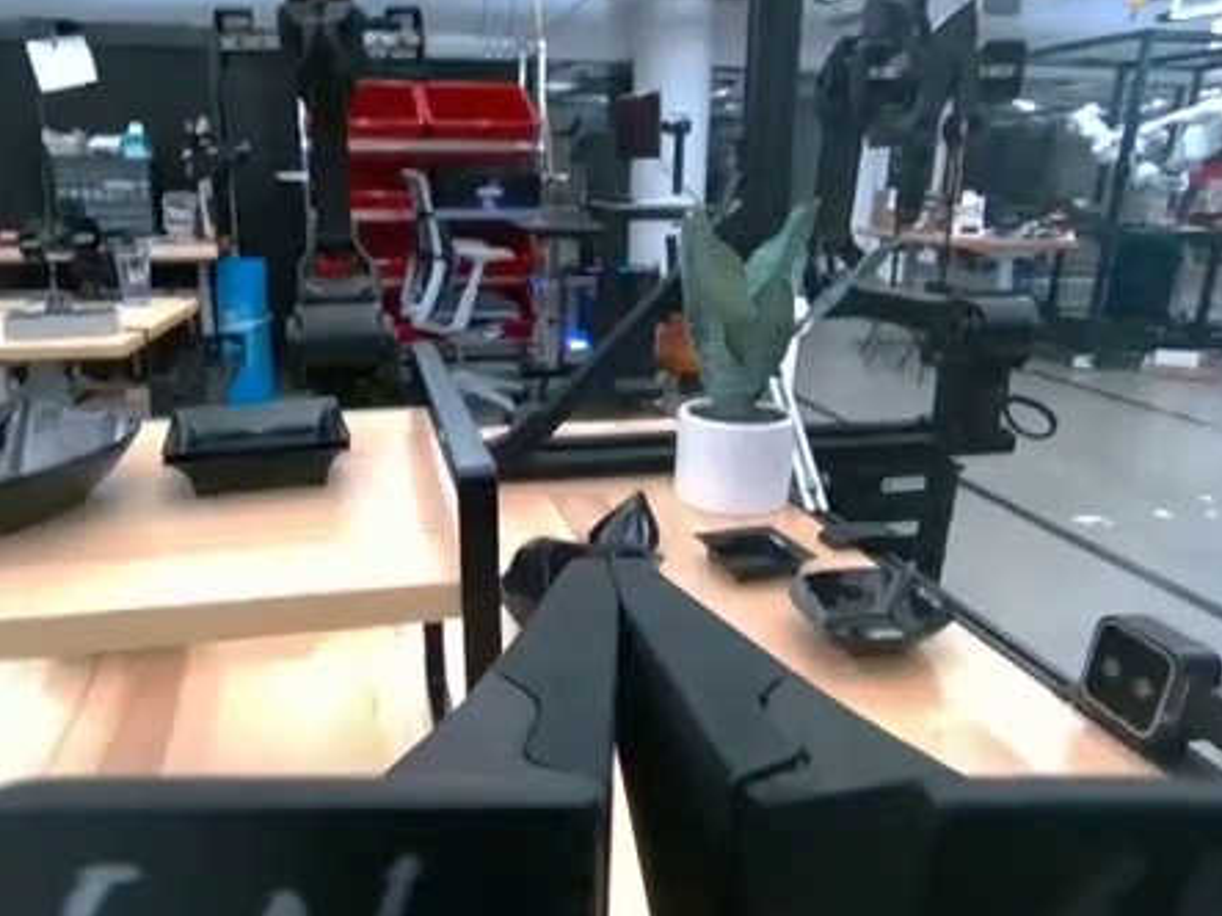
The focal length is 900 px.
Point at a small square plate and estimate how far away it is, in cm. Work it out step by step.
Location: (757, 553)
Opposite edges: (710, 554), (812, 554)
Size in the image = 812 - 710 = 102 px
Physical size ≈ 7.1 cm
Distance from the camera = focal length · physical size / size in the image = 900 · 7.1 / 102 = 62.6 cm
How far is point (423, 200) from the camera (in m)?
4.149
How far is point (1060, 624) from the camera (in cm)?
228.1
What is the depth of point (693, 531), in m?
0.678
